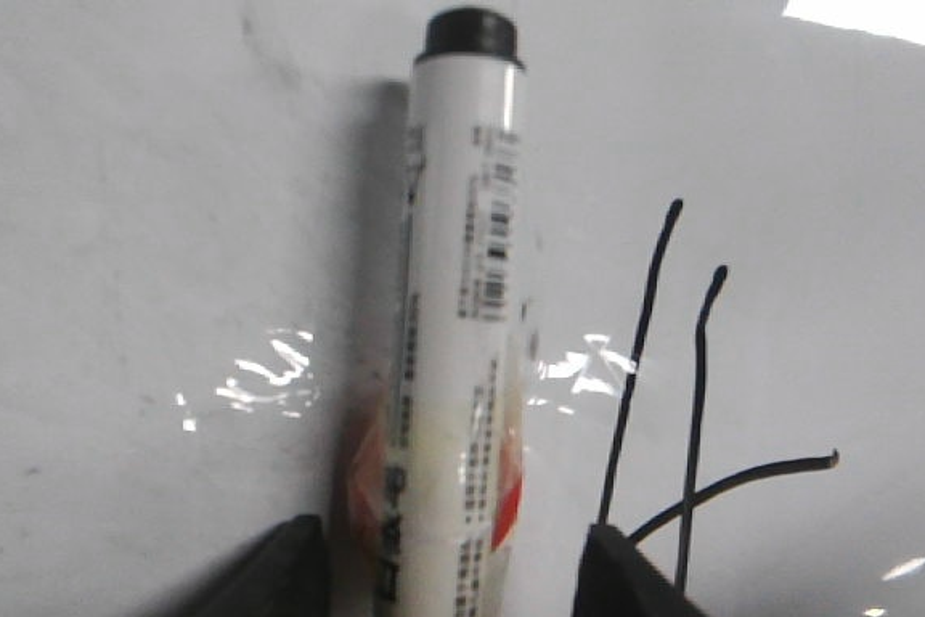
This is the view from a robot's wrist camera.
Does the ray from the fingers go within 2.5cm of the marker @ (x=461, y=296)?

No

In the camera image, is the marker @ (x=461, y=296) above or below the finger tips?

Above

